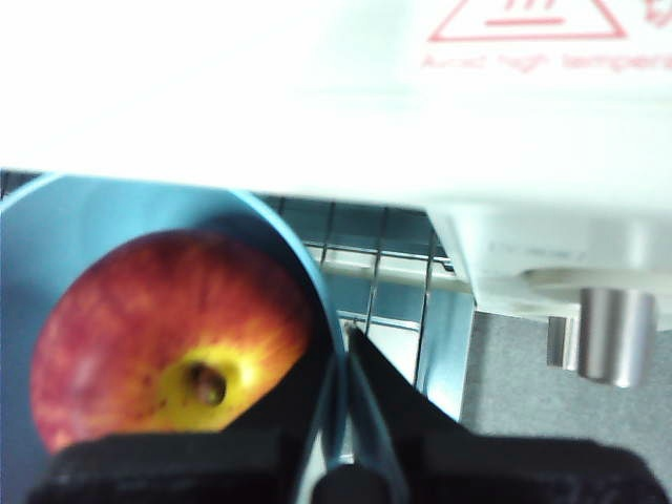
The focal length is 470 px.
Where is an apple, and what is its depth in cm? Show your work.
Pixel: (185, 324)
Edge pixels: (33, 351), (309, 315)
Size in pixels = sqrt((309 - 33)^2 + (351 - 315)^2) = 278 px
Physical size ≈ 6.5 cm
Depth = focal length * physical size / size in pixels = 470 * 6.5 / 278 = 11.0 cm
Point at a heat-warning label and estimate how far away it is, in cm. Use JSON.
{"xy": [515, 37], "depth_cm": 5.6}
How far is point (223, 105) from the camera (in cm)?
6.5
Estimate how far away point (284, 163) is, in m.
0.061
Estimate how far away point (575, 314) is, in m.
0.140
